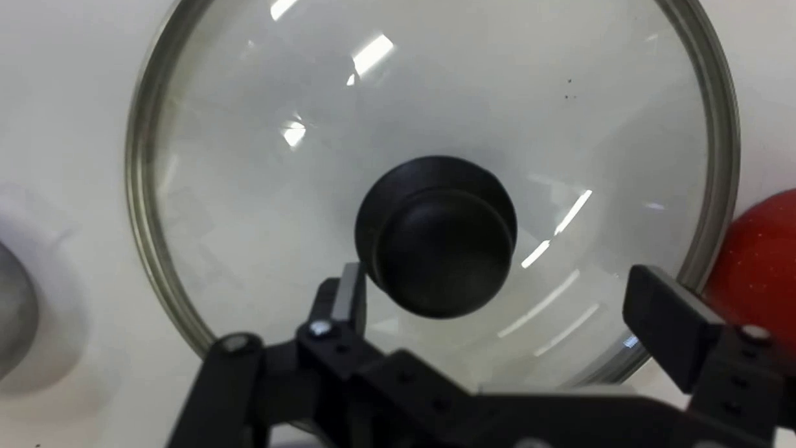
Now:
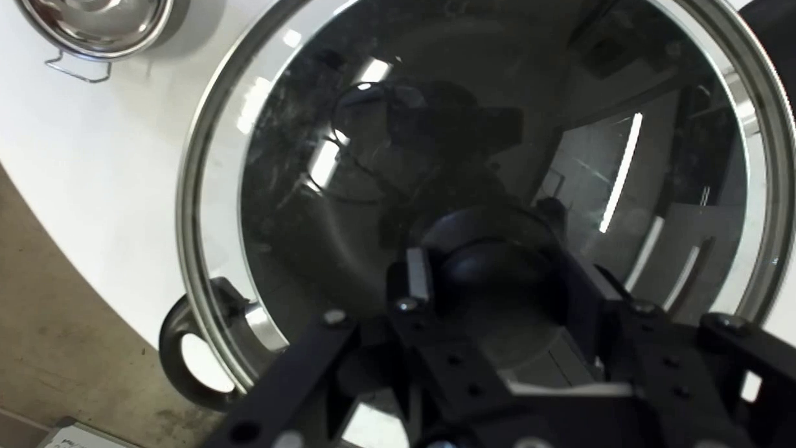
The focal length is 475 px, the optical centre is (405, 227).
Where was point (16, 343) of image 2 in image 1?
out of view
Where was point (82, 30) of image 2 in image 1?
out of view
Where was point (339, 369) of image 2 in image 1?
on the gripper
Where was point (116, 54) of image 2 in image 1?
out of view
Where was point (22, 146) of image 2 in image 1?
out of view
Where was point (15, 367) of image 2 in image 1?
out of view
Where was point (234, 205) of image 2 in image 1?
out of view
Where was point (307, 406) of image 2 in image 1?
on the gripper
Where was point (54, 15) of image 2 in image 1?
out of view
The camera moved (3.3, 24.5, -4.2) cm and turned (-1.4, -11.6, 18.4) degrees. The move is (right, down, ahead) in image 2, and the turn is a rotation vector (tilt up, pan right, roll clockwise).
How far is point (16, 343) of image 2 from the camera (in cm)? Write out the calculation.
Match in image 1: out of view, so can't triangulate
Estimated depth: about 139.9 cm
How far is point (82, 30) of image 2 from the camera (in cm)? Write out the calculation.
Match in image 1: out of view, so can't triangulate
Estimated depth: about 27.9 cm
